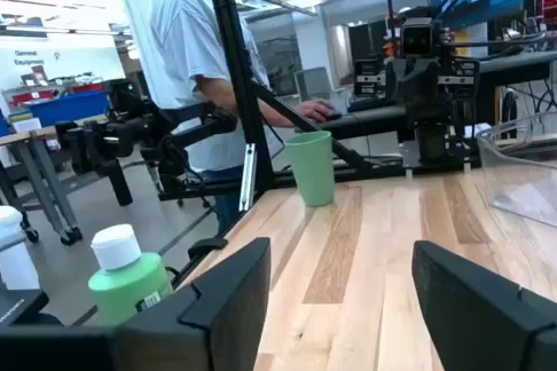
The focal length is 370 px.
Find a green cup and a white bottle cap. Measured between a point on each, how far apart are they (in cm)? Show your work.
Green cup: pixel (310, 147), depth ≈ 63.4 cm
White bottle cap: pixel (116, 246), depth ≈ 24.6 cm
Offset across the image ≈ 17.1 cm
Depth offset = 63.4 - 24.6 = 38.8 cm
Distance = sqrt(offset across the image^2 + depth offset^2) = sqrt(17.1^2 + 38.8^2) = 42.4 cm
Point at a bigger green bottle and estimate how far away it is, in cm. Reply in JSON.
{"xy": [128, 284], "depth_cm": 24.5}
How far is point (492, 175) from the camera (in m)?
0.546
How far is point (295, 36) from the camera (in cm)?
500.5
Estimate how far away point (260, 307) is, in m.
0.093
